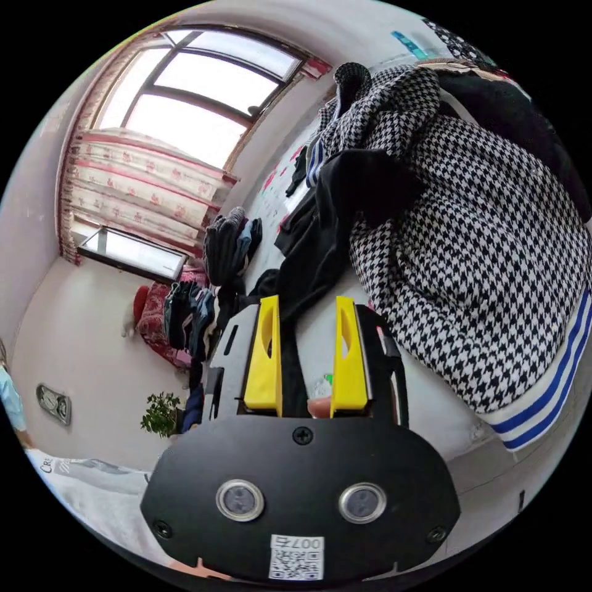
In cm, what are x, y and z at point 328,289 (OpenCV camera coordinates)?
(6.5, -2.5, 34.0)

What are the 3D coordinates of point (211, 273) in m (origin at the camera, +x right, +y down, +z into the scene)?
(-0.417, -0.140, 0.793)

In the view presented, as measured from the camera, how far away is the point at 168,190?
3.973ft

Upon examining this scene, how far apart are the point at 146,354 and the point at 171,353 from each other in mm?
334

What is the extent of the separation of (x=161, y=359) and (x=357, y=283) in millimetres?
2056

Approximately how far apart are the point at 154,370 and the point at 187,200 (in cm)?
175.8

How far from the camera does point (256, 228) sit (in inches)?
31.21

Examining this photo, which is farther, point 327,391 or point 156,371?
point 156,371

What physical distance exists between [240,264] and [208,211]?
1193 millimetres

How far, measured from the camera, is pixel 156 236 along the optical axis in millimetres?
1495

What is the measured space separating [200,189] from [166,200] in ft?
1.270

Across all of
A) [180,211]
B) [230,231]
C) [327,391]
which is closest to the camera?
[327,391]

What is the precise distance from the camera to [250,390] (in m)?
0.064

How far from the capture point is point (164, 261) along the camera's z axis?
65.71 inches

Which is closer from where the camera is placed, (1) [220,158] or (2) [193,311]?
(2) [193,311]

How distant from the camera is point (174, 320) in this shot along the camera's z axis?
0.828 metres

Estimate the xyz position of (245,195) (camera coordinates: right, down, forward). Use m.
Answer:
(-0.528, -1.102, 1.555)

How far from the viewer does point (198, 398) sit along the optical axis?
0.895 meters

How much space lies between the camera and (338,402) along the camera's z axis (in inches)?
2.34

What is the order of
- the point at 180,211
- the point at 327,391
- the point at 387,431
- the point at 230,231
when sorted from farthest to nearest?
the point at 180,211
the point at 230,231
the point at 327,391
the point at 387,431

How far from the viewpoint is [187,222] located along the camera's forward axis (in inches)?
59.67

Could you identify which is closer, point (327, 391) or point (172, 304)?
point (327, 391)

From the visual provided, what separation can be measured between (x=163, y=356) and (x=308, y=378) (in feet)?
6.187
